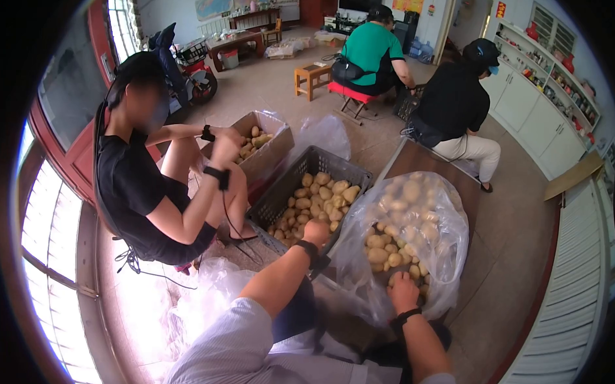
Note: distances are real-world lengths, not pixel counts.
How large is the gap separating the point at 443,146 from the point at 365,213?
74.5 centimetres

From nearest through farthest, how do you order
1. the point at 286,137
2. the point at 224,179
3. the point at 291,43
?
the point at 224,179, the point at 286,137, the point at 291,43

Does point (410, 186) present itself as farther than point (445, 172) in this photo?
No

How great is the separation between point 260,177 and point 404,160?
0.748m

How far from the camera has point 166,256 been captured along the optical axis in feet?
1.945

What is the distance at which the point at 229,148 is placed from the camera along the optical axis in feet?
1.771

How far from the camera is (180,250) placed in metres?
0.623

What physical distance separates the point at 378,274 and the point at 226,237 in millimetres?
766

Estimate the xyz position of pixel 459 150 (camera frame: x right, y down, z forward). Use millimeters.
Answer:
(921, -268, 952)

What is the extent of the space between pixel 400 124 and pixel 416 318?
1.635 metres

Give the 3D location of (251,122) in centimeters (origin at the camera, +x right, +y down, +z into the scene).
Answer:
(-33.0, -40.4, 109.2)

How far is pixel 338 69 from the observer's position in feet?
3.983

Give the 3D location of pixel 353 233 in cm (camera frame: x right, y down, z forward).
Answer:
(16.4, 14.9, 70.5)

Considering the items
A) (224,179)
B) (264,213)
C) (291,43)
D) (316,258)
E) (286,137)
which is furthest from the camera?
(291,43)

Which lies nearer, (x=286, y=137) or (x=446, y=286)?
(x=446, y=286)

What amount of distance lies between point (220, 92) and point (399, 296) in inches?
105.98

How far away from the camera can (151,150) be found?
45.15 inches

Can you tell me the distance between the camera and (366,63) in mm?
1123

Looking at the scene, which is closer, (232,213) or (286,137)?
(232,213)

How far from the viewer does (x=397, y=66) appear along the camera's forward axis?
3.597 feet

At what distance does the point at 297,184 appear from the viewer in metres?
1.025

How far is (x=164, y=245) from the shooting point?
0.555 metres

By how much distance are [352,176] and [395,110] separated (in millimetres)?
1126
